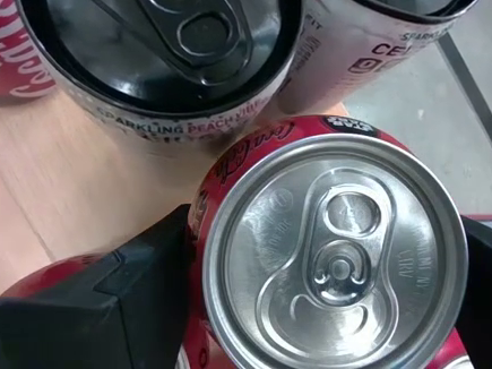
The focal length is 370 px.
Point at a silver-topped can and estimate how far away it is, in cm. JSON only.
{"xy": [329, 267], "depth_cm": 7.4}
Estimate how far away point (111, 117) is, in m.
0.072
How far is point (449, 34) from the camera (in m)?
1.554
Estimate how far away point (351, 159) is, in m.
0.076
